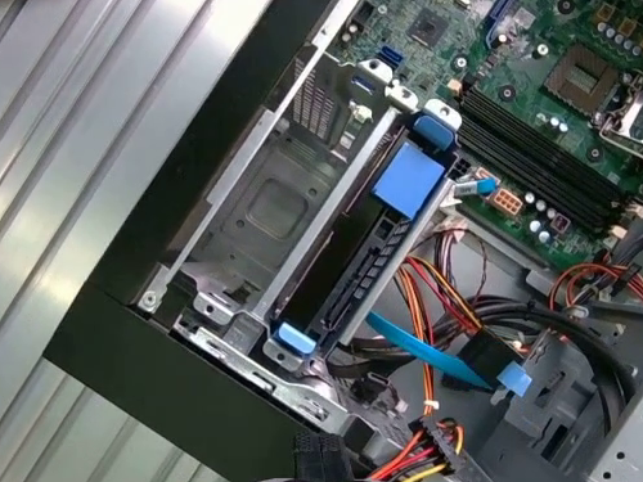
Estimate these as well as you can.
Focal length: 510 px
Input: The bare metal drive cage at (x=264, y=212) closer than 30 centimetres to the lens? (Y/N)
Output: N
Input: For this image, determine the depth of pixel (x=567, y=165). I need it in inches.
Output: 14.3 inches
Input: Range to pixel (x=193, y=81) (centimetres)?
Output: 37.4 centimetres
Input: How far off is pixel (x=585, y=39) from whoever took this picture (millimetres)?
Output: 373 millimetres
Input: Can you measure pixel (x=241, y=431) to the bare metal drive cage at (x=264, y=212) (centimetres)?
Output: 19.8 centimetres
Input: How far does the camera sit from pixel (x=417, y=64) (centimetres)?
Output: 36.5 centimetres
